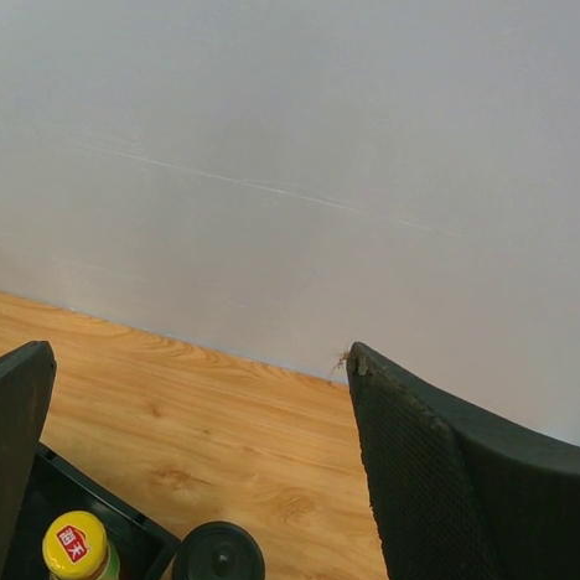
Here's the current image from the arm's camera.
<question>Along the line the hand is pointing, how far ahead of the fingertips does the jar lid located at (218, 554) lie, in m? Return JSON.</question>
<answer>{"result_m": 0.011}</answer>
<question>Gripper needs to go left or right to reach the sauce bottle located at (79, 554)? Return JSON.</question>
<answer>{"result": "left"}</answer>
